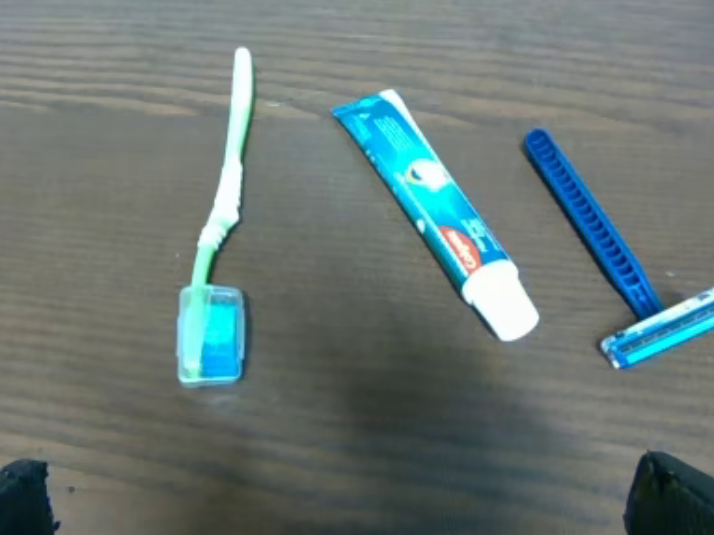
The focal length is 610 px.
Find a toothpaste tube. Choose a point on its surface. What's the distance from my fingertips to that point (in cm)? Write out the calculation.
Where the fingertips would meet: pixel (320, 489), depth ≈ 9.5 cm
Toothpaste tube: pixel (379, 122), depth ≈ 26.9 cm
Ahead = object depth - fingertip depth = 26.9 - 9.5 = 17.4 cm
Right of the fingertips ≈ 2.5 cm
Down from the fingertips ≈ -10.2 cm
Distance = √(ahead² + right² + down²) = √(17.4² + 2.5² + (-10.2)²) = 20.3 cm
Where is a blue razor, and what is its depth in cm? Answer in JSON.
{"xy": [672, 327], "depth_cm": 21.4}
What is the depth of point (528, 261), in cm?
24.5
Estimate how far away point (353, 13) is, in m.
0.347
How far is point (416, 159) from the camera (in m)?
0.253
